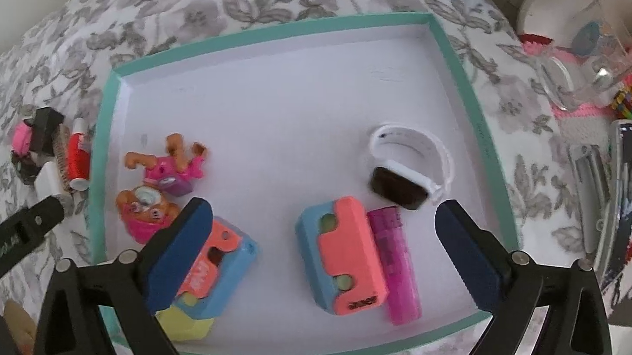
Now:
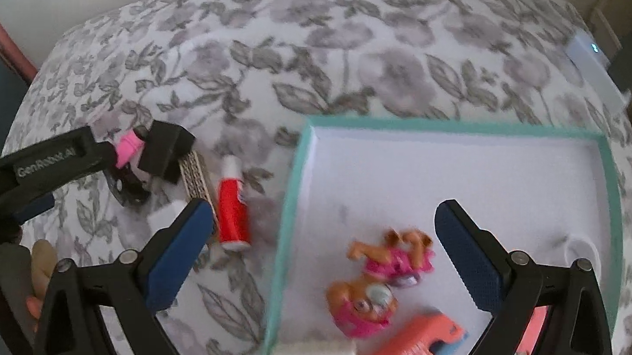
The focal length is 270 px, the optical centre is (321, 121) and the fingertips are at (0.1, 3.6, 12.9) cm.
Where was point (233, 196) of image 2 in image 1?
[75, 145]
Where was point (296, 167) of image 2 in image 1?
[104, 109]
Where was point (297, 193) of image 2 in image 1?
[108, 131]
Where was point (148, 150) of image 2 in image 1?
[34, 134]
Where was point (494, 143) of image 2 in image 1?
[275, 49]
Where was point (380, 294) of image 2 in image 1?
[142, 193]
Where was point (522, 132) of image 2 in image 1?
[300, 31]
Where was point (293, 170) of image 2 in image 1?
[101, 112]
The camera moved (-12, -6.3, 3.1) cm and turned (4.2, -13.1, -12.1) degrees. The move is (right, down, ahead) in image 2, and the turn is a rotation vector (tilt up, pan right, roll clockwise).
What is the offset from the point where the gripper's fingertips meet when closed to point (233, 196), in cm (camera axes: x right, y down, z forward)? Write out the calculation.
Same point in image 1: (75, 145)
Lens distortion: too large to triangulate
Depth by eye ≈ 18.7 cm
Right of the camera ≈ -6.5 cm
Down from the camera ≈ 5.6 cm
Offset = (right, down, depth) - fingertips = (-6.5, 5.6, 18.7) - (0.1, 3.6, 12.9) = (-6.6, 2.0, 5.8) cm
Is that point where the fingertips would close? no
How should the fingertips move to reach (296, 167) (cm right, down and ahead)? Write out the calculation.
Same point in image 1: (104, 109)
Lens distortion: too large to triangulate
Depth by eye ≈ 18.4 cm
Right of the camera = (x - centre x) · depth / focal length = (296 - 321) · 18.4 / 270 = -1.7 cm
Down from the camera = (y - centre y) · depth / focal length = (167 - 121) · 18.4 / 270 = 3.1 cm
Offset = (right, down, depth) - fingertips = (-1.7, 3.1, 18.4) - (0.1, 3.6, 12.9) = (-1.8, -0.5, 5.5) cm
Is that point where the fingertips would close? no
